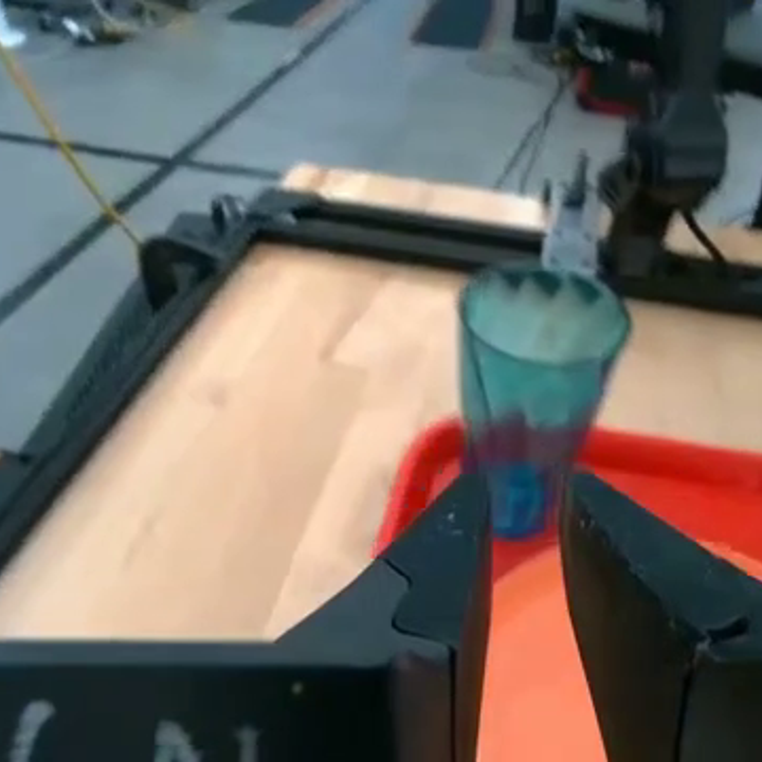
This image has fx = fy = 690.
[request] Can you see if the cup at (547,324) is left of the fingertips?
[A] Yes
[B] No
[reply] B
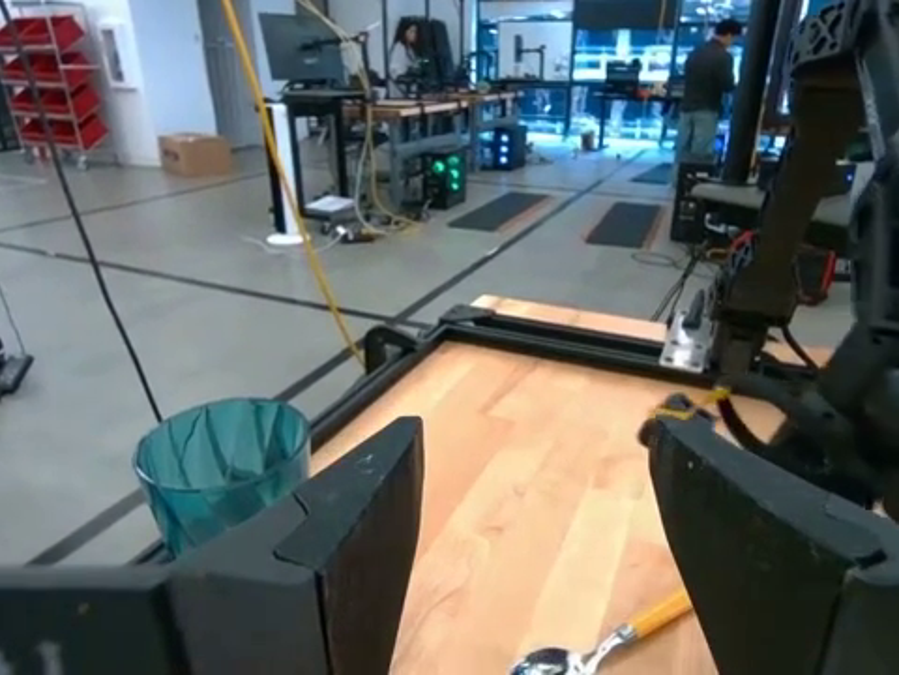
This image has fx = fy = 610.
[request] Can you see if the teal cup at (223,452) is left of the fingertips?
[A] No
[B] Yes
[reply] B
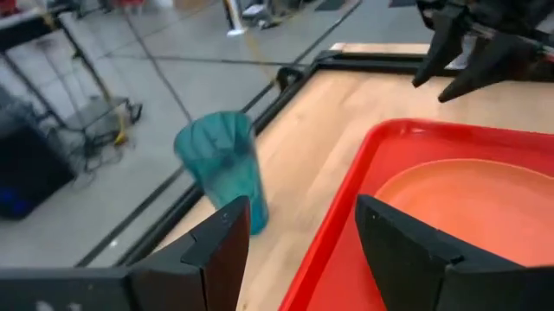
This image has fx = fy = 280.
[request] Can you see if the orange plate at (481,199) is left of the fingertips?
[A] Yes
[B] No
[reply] B
